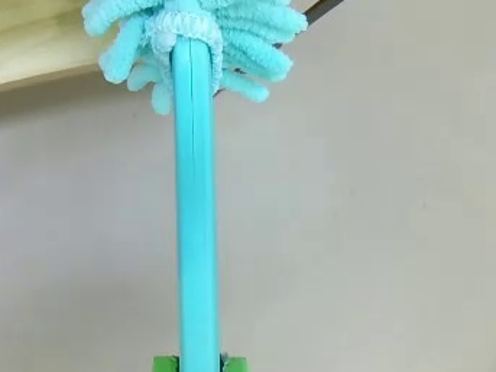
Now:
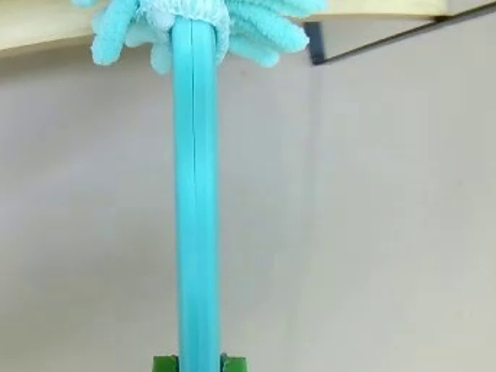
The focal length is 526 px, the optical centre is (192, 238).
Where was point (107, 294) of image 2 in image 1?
[36, 324]
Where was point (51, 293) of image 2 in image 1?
out of view
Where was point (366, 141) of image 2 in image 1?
[258, 162]
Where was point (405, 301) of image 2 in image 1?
[317, 306]
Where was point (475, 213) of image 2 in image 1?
[375, 216]
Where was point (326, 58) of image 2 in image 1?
hidden
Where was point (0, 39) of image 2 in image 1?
out of view
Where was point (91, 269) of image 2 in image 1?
[19, 303]
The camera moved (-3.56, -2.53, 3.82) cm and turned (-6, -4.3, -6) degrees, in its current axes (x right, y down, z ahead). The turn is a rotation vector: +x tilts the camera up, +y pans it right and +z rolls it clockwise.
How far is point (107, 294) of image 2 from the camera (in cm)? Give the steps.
Same point in image 1: (36, 324)
Lens distortion: too large to triangulate
Depth ≈ 36.2 cm
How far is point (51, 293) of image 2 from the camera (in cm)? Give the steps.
Same point in image 1: out of view, so can't triangulate
Depth ≈ 35.6 cm
